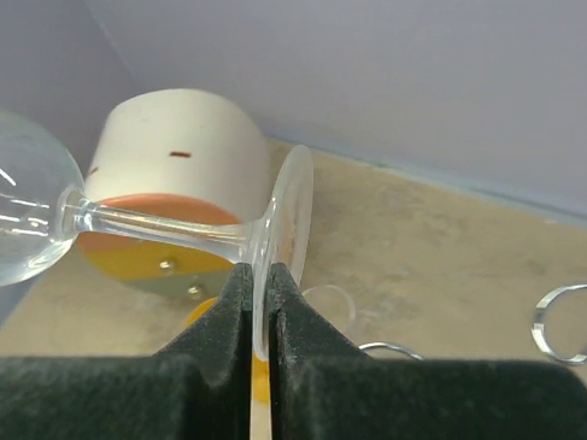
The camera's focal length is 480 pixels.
Q: What's the distance from my viewpoint to the spot at pixel [387, 25]? [centimetres]
A: 53.5 centimetres
Q: Estimate the camera's range to the spot at pixel [505, 321]. [centimetres]
A: 56.3 centimetres
Q: In this picture, how far from the camera is the spot at pixel [236, 285]? [centimetres]
A: 12.4 centimetres
Q: What's nearer the camera in this picture, the spot at pixel [31, 335] or the spot at pixel [382, 275]?
A: The spot at pixel [382, 275]
Q: the depth at the spot at pixel [247, 29]? [centimetres]
A: 65.3 centimetres
Q: camera to the spot at pixel [187, 4] distance pls
[centimetres]
A: 67.2 centimetres
Q: If you measured straight from the spot at pixel [387, 25] to the spot at pixel [236, 285] with a ruler, what would you get? [centimetres]
A: 48.7 centimetres
